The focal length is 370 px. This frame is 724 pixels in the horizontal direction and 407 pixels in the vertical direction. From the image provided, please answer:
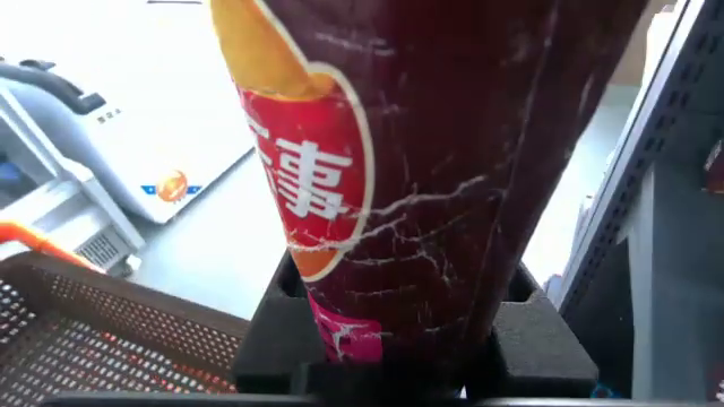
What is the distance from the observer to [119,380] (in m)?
0.390

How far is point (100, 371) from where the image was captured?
0.399 m

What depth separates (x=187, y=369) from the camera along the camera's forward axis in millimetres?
393

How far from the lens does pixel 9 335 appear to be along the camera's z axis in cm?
43.4

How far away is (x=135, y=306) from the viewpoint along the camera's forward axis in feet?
1.251

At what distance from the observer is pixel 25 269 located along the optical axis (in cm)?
43.3

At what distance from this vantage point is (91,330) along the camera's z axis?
43.8cm

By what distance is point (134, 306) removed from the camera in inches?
15.06

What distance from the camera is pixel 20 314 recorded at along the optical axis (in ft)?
1.462

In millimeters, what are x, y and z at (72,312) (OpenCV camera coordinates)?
(-352, 125, 442)

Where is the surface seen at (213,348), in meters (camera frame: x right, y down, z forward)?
(-0.147, 0.136, 0.358)

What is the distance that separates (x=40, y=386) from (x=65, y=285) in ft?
0.348

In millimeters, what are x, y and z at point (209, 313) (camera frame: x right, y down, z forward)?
(-150, 101, 358)

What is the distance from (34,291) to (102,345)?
12.1 cm
